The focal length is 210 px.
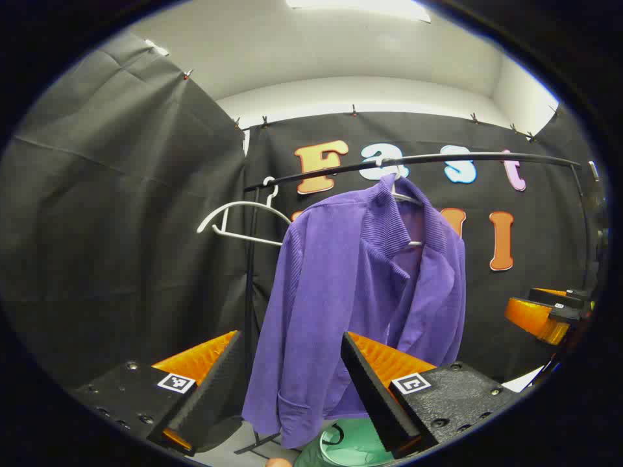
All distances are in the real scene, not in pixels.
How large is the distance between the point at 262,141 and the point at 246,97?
1754 mm

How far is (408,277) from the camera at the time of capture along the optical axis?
27.2cm

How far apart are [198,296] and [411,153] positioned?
1158mm

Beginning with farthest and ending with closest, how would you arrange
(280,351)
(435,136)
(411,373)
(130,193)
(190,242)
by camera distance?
1. (435,136)
2. (190,242)
3. (130,193)
4. (280,351)
5. (411,373)

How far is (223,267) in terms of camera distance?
82.4 centimetres

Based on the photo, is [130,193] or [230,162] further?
[230,162]

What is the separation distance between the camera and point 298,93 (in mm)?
1897

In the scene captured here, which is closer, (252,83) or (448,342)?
(448,342)

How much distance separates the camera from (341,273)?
0.293 meters

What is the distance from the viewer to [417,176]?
0.814 meters

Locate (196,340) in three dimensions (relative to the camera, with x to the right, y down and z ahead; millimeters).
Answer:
(-422, 458, 595)

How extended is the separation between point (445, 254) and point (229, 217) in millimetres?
850

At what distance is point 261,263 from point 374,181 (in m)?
0.691

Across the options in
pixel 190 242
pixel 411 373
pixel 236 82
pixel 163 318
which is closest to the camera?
pixel 411 373

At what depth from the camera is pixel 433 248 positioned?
339 millimetres

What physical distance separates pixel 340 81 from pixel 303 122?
5.106 ft

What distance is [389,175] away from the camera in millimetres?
368

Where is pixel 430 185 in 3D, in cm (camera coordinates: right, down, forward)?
(53.2, -23.9, 79.2)

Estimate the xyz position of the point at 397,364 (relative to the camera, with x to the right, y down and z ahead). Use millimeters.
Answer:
(50, 82, 86)

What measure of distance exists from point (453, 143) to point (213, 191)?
1.218m

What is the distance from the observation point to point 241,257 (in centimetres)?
98.1

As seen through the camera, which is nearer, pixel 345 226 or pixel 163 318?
pixel 345 226

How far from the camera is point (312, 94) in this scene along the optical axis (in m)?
1.845
